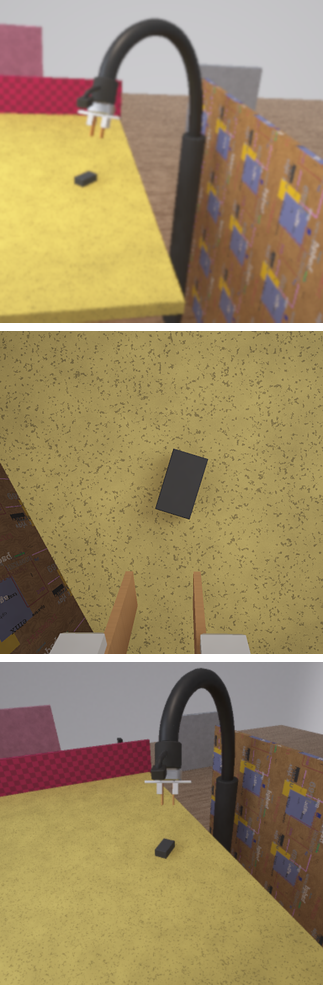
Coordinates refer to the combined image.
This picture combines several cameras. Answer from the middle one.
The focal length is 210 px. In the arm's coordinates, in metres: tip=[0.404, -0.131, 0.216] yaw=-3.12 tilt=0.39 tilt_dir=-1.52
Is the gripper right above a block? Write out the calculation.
Block: at (181, 484)
Where the gripper would land: (177, 532)
Error right in the picture ≈ 0.005 m
Error up in the picture ≈ 0.049 m
Picture right, in the arm's axes = (cos(yaw), sin(yaw)) = (cos(-3.12), sin(-3.12)) = (-1.000, -0.022)
Picture up, in the arm's axes = (-sin(yaw), cos(yaw)) = (0.022, -1.000)
Move = error right · picture right + error up · picture up = 0.005 · (-1.000, -0.022) + 0.049 · (0.022, -1.000) = (-0.004, -0.049) m
New position = tip + move = (0.404, -0.131) + (-0.004, -0.049) = (0.400, -0.180) m
Length of the move = √((-0.004)² + (-0.049)²) = 0.049 m
Lined up (within 0.02 m)? 0.049 ≥ 0.02, so no
